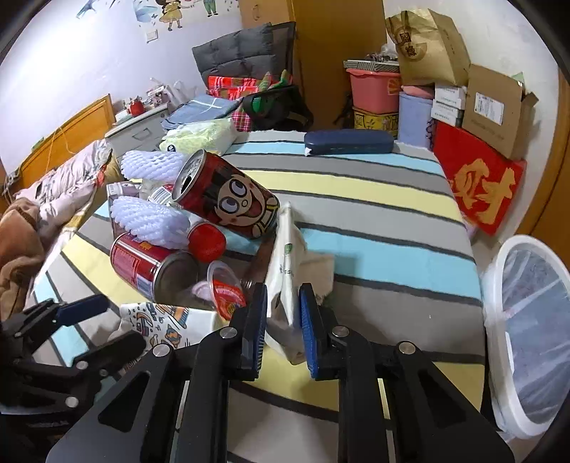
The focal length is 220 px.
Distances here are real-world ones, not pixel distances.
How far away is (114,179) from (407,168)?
121.5cm

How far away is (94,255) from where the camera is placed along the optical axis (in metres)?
0.223

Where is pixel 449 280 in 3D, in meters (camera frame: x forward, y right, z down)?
(0.141, 0.143, 0.038)

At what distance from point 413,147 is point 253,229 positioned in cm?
32.7

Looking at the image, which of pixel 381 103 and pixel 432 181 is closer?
pixel 432 181

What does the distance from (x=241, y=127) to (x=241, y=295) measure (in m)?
0.610

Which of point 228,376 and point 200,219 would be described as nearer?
point 228,376

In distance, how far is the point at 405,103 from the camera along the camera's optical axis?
663 millimetres

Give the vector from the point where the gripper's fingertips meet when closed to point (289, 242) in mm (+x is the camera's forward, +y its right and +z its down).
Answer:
(0, 5, -33)

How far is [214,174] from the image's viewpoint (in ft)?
0.479

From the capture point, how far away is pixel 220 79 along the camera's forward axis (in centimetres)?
72.3

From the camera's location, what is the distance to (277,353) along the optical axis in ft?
0.424

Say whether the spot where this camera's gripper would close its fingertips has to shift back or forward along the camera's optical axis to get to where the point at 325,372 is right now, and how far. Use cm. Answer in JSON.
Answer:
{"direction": "back", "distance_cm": 6.6}

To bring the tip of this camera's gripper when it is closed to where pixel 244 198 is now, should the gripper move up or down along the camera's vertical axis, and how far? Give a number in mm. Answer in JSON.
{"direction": "up", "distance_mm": 65}

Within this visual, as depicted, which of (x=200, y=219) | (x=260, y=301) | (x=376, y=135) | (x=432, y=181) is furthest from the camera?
(x=376, y=135)

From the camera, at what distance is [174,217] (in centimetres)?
13.0

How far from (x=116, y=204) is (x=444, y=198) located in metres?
0.362

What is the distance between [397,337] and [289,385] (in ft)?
0.256

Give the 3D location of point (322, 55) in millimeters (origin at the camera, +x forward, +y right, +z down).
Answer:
(698, 186, -786)

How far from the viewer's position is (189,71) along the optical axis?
1.065m

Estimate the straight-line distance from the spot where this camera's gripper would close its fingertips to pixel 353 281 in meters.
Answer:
0.064

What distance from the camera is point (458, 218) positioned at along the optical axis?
0.188m

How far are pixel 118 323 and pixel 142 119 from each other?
1.144 metres

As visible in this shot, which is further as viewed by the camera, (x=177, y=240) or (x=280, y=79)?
(x=280, y=79)

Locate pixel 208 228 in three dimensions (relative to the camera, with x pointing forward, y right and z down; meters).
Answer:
(0.167, -0.056, -0.006)

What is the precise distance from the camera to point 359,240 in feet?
0.617

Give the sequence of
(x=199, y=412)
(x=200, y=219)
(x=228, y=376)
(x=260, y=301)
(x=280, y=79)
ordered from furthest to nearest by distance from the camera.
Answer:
(x=280, y=79) > (x=200, y=219) > (x=260, y=301) > (x=228, y=376) > (x=199, y=412)
